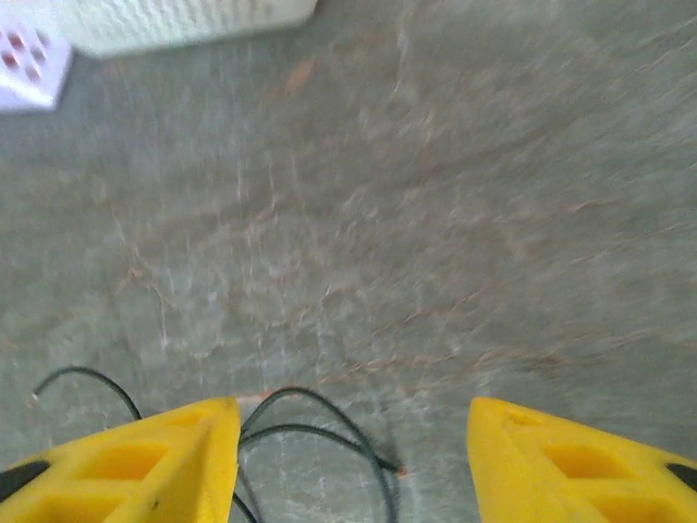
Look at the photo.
(1) How far forward, along the gripper's axis, is the white basket at pixel (105, 27) from the tips of the jaws?
Solution: 225 mm
(2) Operator question: how far should I jog the arm left/right and up/down to center on the white basket at pixel (105, 27)?
Solution: left: 152 mm, then up: 86 mm
